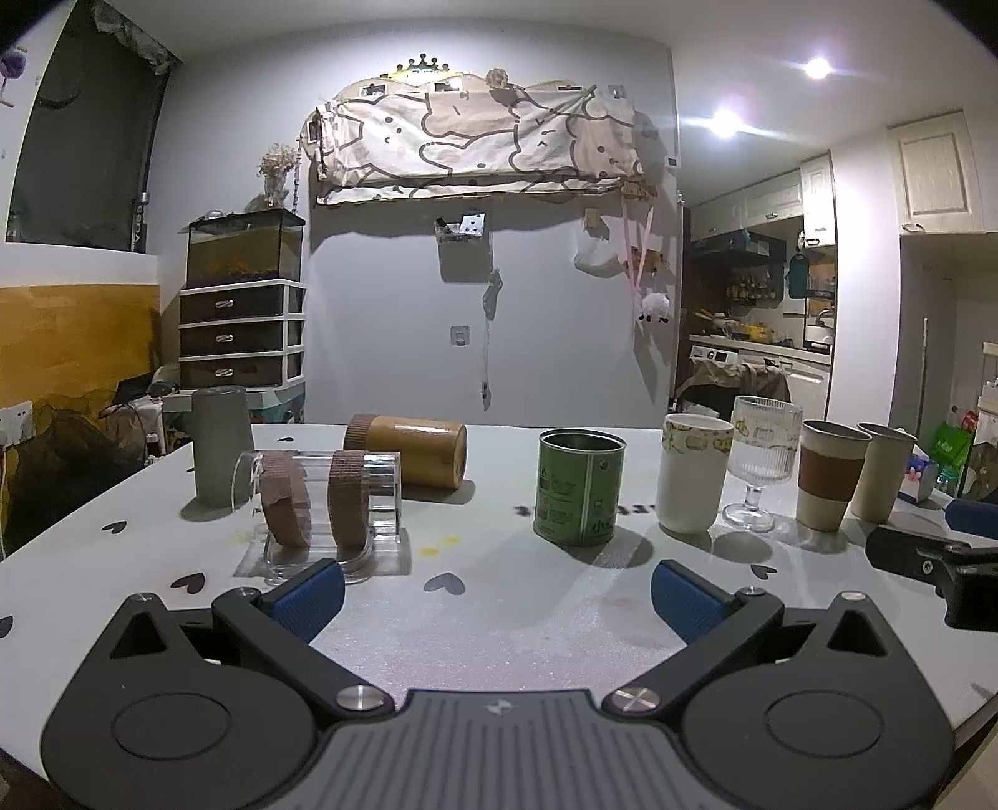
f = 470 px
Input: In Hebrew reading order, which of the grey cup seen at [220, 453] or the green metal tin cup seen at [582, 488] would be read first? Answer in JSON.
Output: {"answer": "the green metal tin cup"}
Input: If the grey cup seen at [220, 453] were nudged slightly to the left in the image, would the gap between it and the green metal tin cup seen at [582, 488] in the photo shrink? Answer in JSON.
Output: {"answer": "no"}
